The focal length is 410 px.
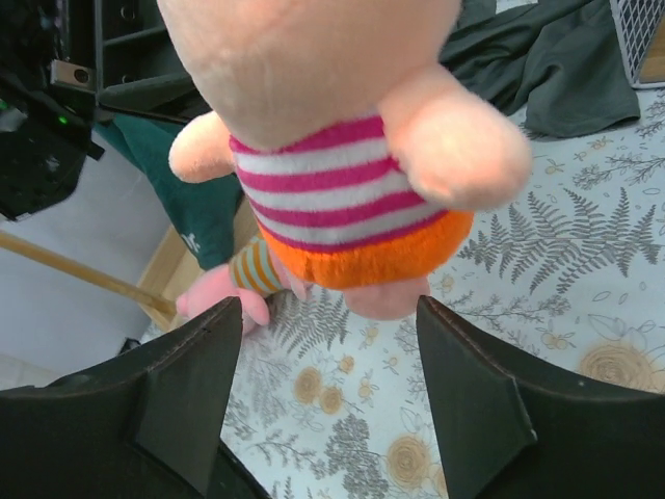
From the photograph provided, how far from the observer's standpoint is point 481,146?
8.3 centimetres

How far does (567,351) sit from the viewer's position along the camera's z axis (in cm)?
29.9

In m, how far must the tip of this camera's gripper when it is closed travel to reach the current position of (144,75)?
0.131

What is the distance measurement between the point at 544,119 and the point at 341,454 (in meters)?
0.369

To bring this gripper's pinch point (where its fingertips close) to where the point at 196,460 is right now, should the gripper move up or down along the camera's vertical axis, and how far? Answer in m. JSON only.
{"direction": "down", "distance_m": 0.033}

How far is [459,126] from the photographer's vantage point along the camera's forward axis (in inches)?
3.38

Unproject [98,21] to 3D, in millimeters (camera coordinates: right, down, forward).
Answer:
(-101, -100, 173)

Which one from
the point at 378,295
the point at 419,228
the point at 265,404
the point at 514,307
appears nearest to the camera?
the point at 419,228

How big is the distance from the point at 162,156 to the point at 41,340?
18.55 inches

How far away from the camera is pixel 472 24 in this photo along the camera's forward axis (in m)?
0.472

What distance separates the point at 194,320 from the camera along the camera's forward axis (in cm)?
11.7

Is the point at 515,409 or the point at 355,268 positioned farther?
the point at 355,268

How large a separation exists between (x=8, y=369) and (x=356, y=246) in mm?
831

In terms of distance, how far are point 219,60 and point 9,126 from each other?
228 millimetres

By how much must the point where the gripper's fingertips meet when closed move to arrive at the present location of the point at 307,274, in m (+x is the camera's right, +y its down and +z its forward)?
(-0.007, -0.012, -0.011)

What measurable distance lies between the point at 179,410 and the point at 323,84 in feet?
0.262

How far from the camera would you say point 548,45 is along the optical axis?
0.401m

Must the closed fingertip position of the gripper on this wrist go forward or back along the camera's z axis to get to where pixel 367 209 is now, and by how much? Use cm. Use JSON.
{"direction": "back", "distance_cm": 3.7}

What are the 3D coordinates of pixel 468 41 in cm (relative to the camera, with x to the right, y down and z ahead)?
(15.7, -24.7, 47.0)

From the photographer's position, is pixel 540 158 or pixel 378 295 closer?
pixel 378 295

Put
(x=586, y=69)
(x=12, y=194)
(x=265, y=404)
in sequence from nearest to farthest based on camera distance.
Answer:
(x=12, y=194)
(x=586, y=69)
(x=265, y=404)

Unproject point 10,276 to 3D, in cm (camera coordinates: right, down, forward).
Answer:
(-53.4, 3.6, 67.0)

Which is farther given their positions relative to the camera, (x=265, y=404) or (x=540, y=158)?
(x=265, y=404)

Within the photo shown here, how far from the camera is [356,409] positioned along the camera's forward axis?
1.300 feet

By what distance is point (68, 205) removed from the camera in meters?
0.708

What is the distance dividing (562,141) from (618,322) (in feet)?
0.590

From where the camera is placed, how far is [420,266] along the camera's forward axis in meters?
0.126
